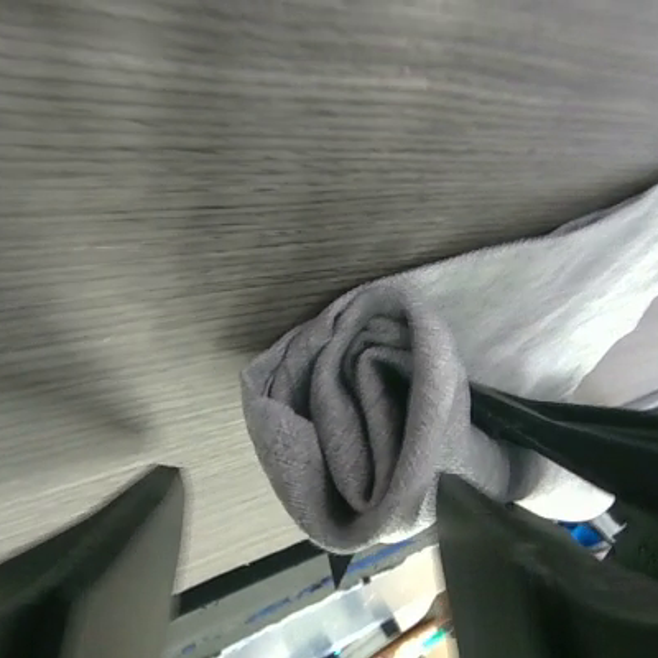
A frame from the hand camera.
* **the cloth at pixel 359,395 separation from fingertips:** 2.3cm
